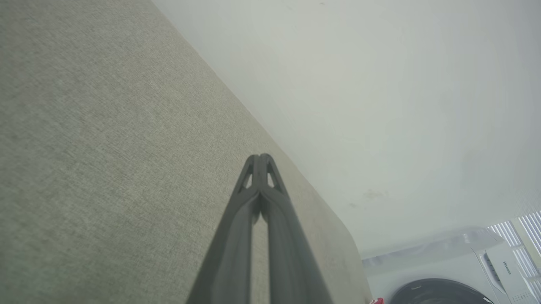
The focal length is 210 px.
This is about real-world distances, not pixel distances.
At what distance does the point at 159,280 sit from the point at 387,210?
0.970 meters

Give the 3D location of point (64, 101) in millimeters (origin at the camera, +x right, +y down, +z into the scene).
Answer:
(-155, -33, 148)

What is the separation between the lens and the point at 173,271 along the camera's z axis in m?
0.160

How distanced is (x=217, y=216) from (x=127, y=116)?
0.131 metres

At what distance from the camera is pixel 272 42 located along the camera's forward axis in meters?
0.539

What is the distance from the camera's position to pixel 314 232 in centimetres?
38.3

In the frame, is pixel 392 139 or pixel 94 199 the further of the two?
pixel 392 139

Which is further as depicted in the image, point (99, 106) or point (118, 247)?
point (99, 106)

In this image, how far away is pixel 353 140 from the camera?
698 mm

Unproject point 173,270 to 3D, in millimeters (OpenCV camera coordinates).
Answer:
(-77, 99, 160)

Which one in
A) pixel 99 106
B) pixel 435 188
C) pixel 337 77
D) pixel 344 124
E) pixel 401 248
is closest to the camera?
pixel 99 106

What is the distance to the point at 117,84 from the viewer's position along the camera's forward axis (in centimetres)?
19.2

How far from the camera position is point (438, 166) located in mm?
742

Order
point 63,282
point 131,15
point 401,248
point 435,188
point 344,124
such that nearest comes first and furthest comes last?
point 63,282
point 131,15
point 344,124
point 435,188
point 401,248

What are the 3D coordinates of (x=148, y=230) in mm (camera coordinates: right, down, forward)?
(-95, 67, 158)

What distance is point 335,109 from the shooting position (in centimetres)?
63.6

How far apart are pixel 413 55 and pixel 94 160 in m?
0.683

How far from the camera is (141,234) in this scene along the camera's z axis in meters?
0.153

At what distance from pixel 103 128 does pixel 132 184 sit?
5.2 cm

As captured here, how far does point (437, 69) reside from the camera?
21.68 inches

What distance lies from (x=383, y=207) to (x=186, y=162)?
0.919 meters

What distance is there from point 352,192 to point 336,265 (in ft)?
1.612

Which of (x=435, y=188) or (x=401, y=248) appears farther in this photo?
(x=401, y=248)
